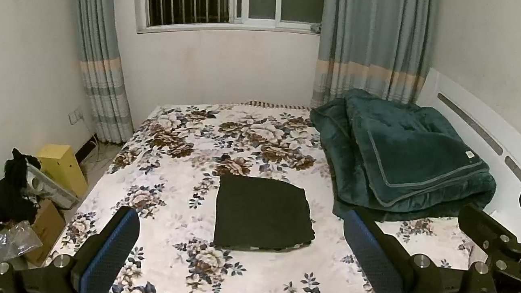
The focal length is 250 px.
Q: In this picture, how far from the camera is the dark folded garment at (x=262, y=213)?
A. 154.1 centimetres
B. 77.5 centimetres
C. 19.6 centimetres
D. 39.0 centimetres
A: B
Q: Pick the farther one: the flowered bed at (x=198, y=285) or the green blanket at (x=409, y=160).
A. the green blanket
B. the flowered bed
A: A
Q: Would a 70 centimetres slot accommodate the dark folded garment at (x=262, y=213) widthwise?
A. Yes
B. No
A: A
